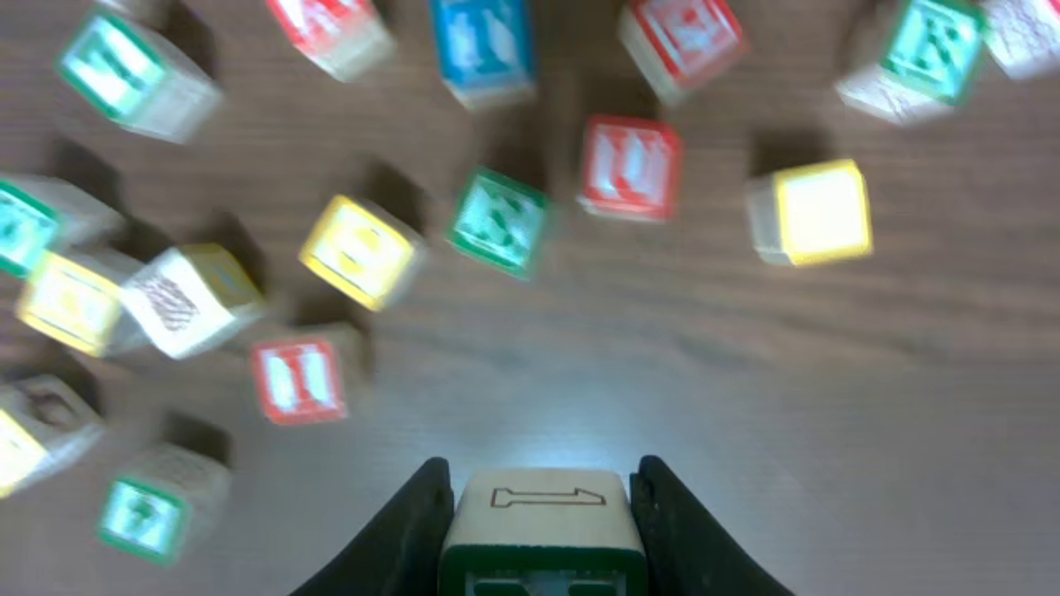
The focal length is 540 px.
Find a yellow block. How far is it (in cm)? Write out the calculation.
Location: (68, 303)
Endpoints: (29, 283), (113, 325)
Apparent size = sqrt((113 - 29)^2 + (325 - 283)^2) = 94 px
Physical size: about 3.4 cm
Distance from the camera = focal length * physical size / apparent size = 540 * 3.4 / 94 = 19.5 cm
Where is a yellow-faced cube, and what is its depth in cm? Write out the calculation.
Location: (361, 250)
Endpoints: (339, 289), (387, 214)
Apparent size = sqrt((387 - 339)^2 + (289 - 214)^2) = 89 px
Physical size: about 3.3 cm
Distance from the camera = focal length * physical size / apparent size = 540 * 3.3 / 89 = 20.0 cm
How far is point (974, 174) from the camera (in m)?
0.218
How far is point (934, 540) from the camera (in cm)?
23.7
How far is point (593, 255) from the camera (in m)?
0.224
